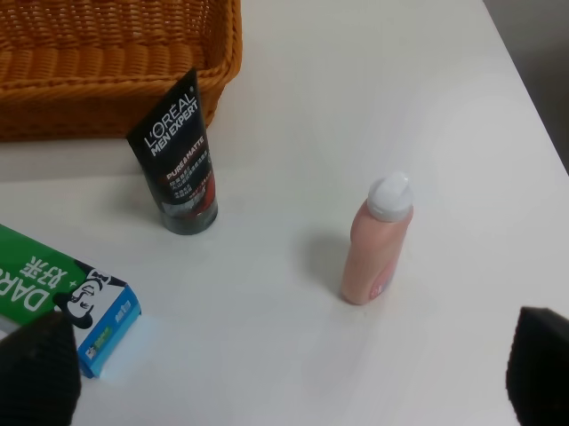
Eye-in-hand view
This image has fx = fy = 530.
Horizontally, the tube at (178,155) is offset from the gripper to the left.
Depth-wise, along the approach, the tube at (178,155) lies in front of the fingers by 270 mm.
